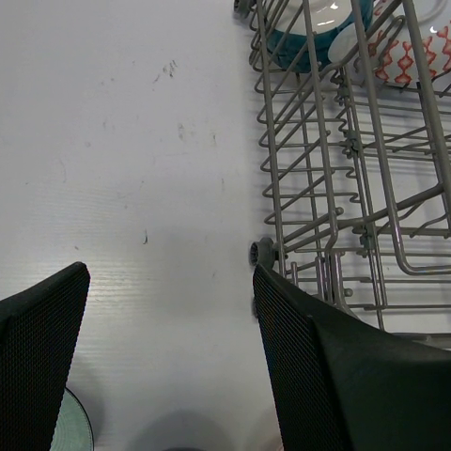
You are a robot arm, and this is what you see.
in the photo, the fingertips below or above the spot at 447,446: above
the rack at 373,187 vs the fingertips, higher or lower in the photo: higher
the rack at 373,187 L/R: right
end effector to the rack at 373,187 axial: 0.235 m
